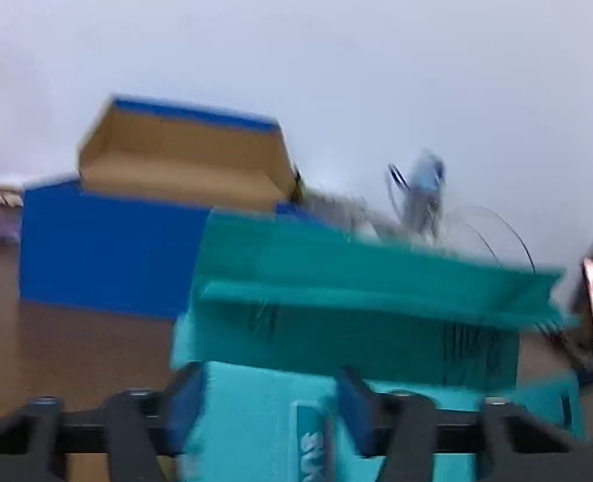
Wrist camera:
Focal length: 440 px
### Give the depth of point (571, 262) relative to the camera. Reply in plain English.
103.2 centimeters, roughly.

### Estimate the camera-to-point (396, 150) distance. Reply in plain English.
I'd say 86.8 centimeters.

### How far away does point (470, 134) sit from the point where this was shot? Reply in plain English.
89.5 centimeters from the camera.

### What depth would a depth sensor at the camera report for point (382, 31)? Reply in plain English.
It's roughly 80.7 centimeters from the lens.

